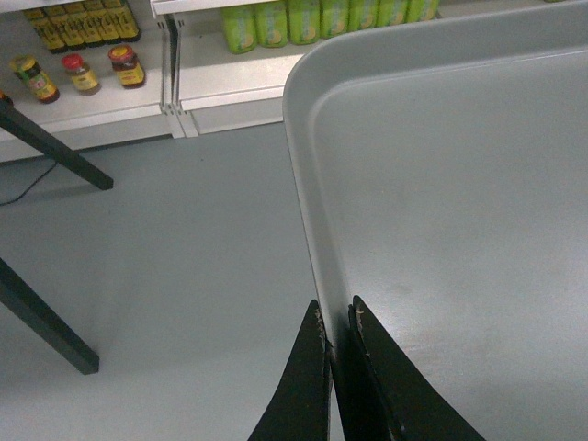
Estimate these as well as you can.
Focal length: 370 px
Please compute the straight-line distance between the spot at (469, 144) and the silver tray at (459, 211). [meters] Answer: 0.030
Which sits further from the lens, the spot at (193, 66) or the spot at (21, 314)? Answer: spot at (193, 66)
What depth does the camera see the spot at (444, 186) at? [meters] Answer: 0.123
